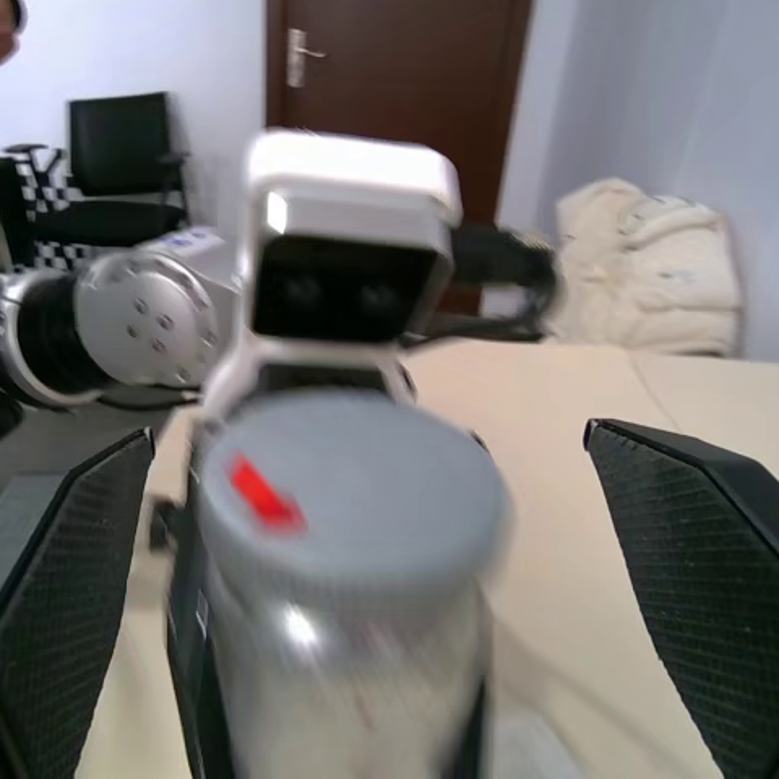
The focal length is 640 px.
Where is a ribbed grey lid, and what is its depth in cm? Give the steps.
Location: (369, 486)
Opposite edges: (200, 497), (505, 497)
Size in the image = 505 - 200 = 305 px
Real size ≈ 4.4 cm
Depth = focal length × real size / size in the image = 640 × 4.4 / 305 = 9.2 cm
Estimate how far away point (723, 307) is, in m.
1.030
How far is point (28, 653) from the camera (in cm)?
6.2
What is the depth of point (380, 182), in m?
0.130
